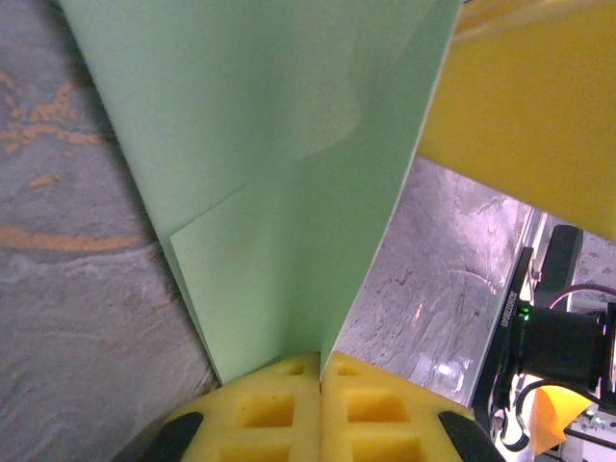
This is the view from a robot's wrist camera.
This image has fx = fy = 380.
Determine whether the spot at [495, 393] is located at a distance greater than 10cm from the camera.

yes

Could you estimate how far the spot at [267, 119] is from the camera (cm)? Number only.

6.8

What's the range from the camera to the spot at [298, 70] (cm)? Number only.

6.6

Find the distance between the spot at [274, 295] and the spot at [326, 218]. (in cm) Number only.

2.0

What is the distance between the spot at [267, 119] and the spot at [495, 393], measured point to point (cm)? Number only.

31.0

